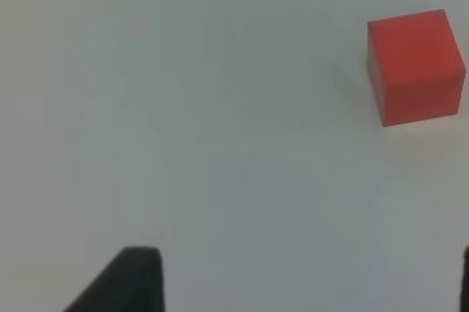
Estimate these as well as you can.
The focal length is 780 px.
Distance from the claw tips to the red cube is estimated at 248 mm.
